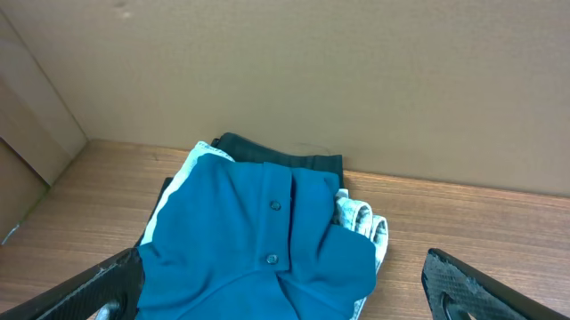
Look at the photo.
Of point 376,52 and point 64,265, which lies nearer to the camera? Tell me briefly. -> Point 376,52, it seems.
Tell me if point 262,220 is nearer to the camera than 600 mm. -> Yes.
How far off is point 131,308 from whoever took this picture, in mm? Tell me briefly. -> Roughly 88 mm from the viewpoint.
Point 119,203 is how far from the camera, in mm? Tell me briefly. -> The depth is 455 mm.
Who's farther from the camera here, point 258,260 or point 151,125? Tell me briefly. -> It's point 151,125.
